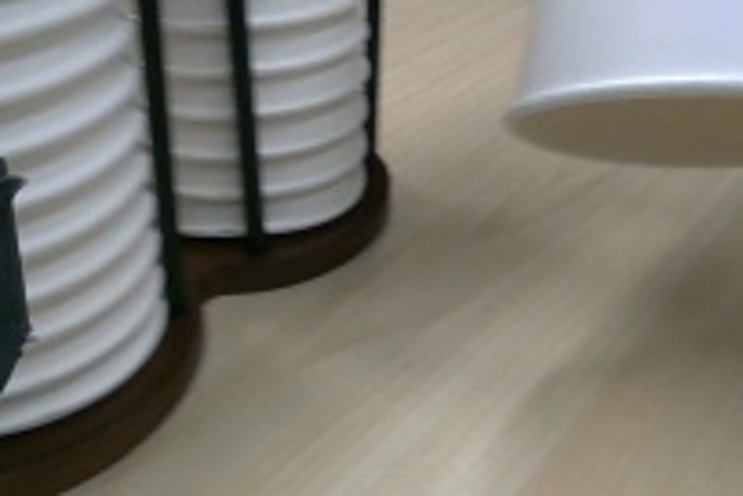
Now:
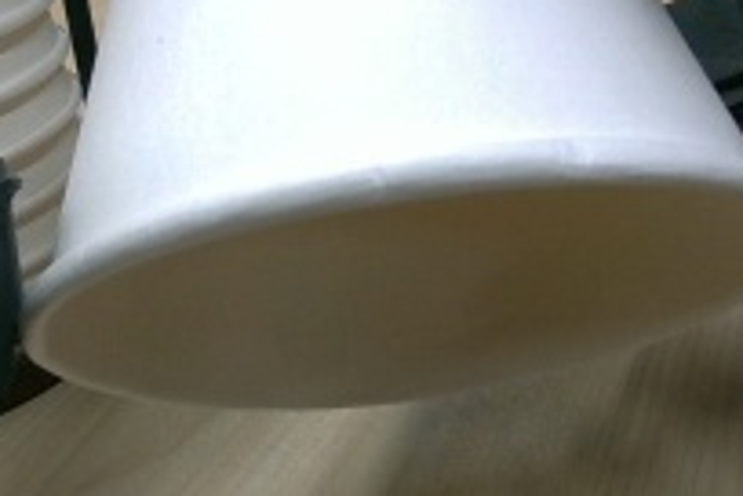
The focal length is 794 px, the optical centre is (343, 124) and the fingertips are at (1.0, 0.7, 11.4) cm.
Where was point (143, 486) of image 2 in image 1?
[404, 342]
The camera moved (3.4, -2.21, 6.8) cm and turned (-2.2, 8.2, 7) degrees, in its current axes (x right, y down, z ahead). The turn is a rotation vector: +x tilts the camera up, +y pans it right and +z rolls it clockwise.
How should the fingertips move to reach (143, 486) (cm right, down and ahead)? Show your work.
Match in image 1: (404, 342)
Lens distortion: small
Without the rotation = (404, 342) rotated by (2.2, -8.2, -7) degrees = (314, 307)
Disparity in y = 307 - 486 = -179 px
Pixels from centre = 307 - 124 = 183 px
Depth = (focal length * move down - pixels from centre * move ahead) / disparity = (794 * (-2.21) - 183 * 6.8) / (-179) = (-1754.74 - 1244.4) / (-179) = -2999.14 / (-179) = 16.8 cm
Right of the camera = (x - centre x) * depth / focal length = (143 - 343) * 16.8 / 794 = -4.2 cm
Down from the camera = (y - centre y) * depth / focal length = (486 - 124) * 16.8 / 794 = 7.7 cm
From the fingertips = (right, down, depth) - fingertips = (-4.2, 7.7, 16.8) - (1.0, 0.7, 11.4) = (-5.2, 7.0, 5.4) cm
Between the fingers? no
